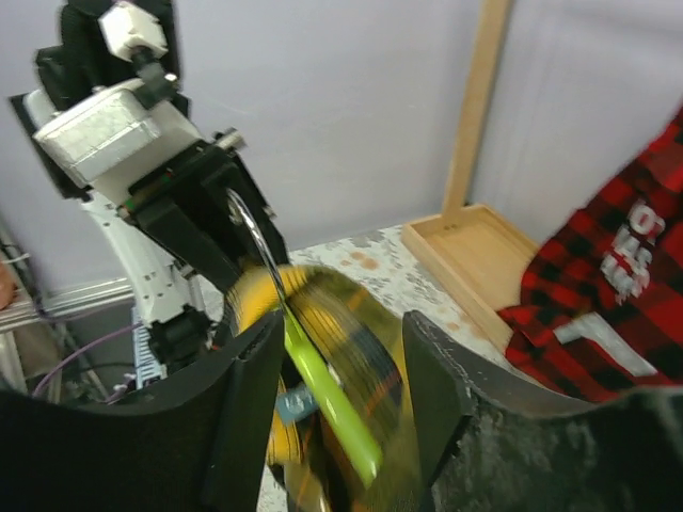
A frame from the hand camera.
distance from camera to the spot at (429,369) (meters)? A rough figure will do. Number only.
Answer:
0.10
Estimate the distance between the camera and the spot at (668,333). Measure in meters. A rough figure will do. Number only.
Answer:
0.38
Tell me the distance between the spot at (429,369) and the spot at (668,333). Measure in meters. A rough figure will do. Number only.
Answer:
0.39
